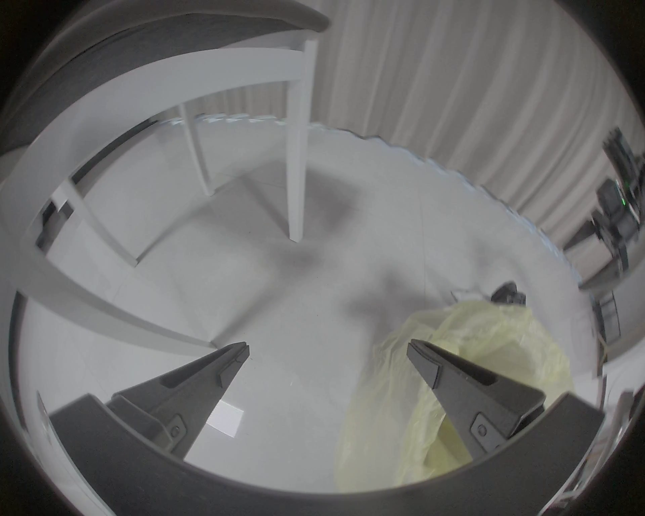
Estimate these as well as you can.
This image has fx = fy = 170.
(1) Check which of the spot at pixel (280, 299) and the spot at pixel (476, 218) is farther from the camera.
Solution: the spot at pixel (476, 218)
(2) How far off is the spot at pixel (312, 380) from the spot at pixel (420, 186)? Give it in cm.
Solution: 94.1 cm
(3) For this image, determine the depth of the spot at pixel (328, 352). Give it in cm.
Solution: 33.7 cm
(4) Camera distance of the spot at pixel (312, 380)? Give it in cm.
Solution: 30.3 cm
(5) How far is the spot at pixel (337, 121) from me, looking through this camera? Give it in cm.
Solution: 90.0 cm
(6) Which is farther from the spot the photo was taken from, the spot at pixel (420, 186) or the spot at pixel (426, 251)?
Solution: the spot at pixel (420, 186)
(7) Estimate the distance that separates the spot at pixel (328, 352) and the spot at pixel (426, 251). Give it in cm.
Solution: 46.1 cm
